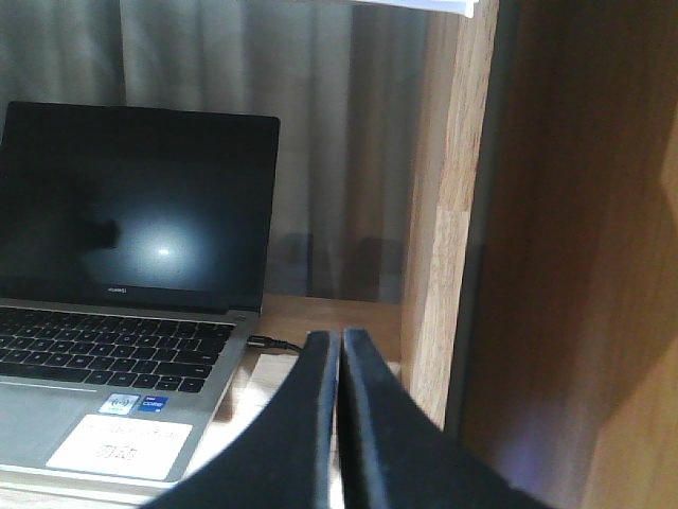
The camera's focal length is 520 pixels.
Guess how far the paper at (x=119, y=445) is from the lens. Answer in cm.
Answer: 35.3 cm
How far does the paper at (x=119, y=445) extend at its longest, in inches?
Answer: 3.1 in
